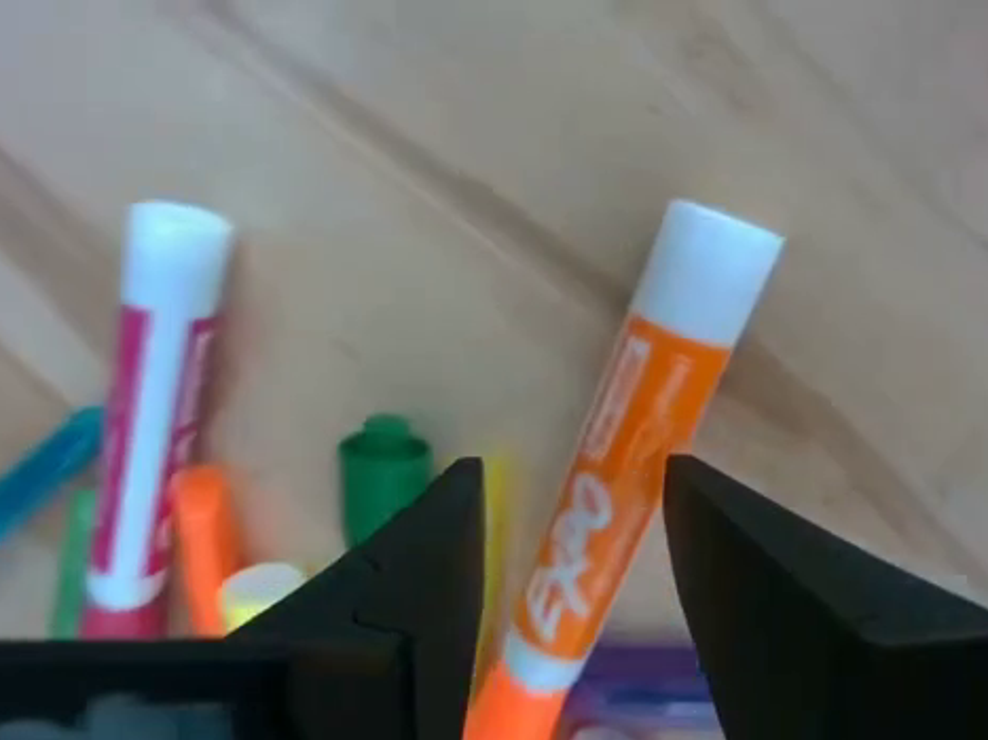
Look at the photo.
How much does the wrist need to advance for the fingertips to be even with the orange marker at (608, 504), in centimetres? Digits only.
0.6
